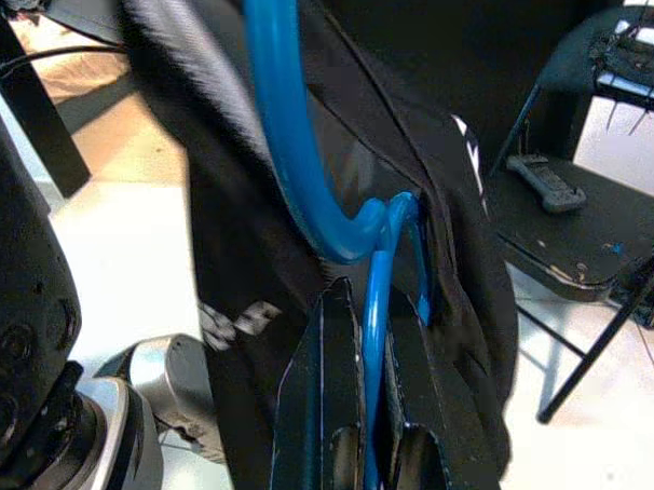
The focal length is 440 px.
- camera-to-point <628, 99> distance: 86.2 centimeters.
- point <422, 399> camera distance: 6.9 centimeters.
- measured depth of point <466, 414>: 7.0 centimeters.
- depth to point <384, 301>: 8.3 centimeters.
